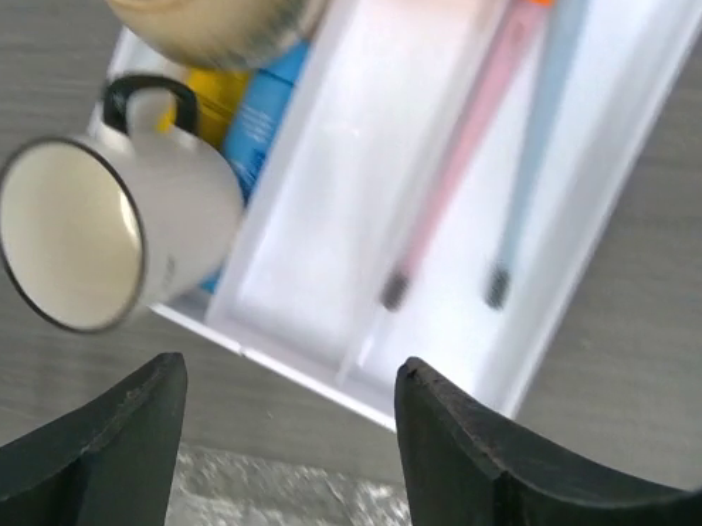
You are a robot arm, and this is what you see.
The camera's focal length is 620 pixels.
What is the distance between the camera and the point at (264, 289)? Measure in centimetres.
about 35.8 cm
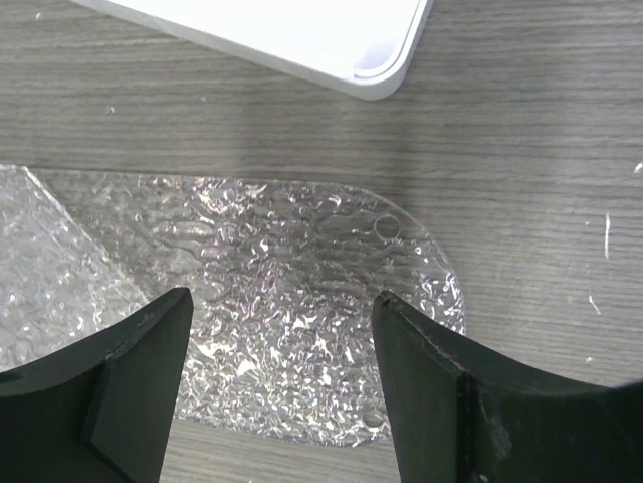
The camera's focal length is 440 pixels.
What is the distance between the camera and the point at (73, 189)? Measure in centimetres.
about 19.7 cm
